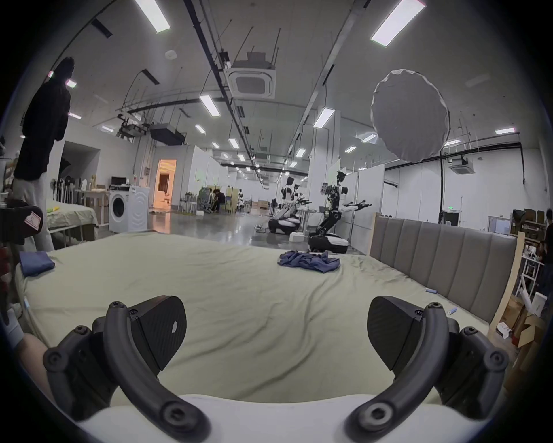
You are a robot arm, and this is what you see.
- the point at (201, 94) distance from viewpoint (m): 3.2
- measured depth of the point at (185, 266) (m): 0.6
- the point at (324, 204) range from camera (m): 6.3
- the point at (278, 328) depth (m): 0.4
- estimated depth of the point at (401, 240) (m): 0.9
